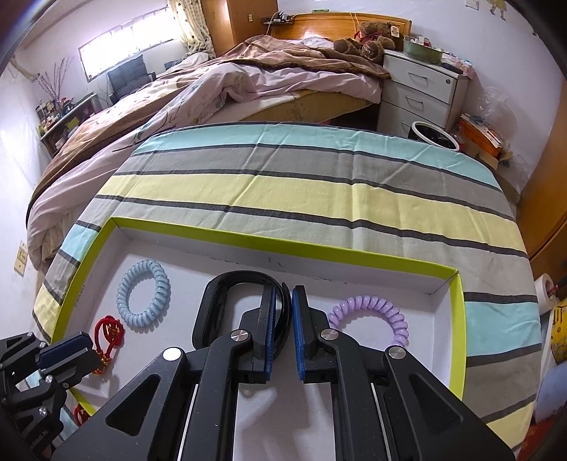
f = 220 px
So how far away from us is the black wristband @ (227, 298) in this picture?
138 mm
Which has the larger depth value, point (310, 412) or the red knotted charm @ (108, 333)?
the red knotted charm @ (108, 333)
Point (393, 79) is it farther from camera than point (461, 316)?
yes
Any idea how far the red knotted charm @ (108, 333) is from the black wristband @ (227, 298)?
105 mm
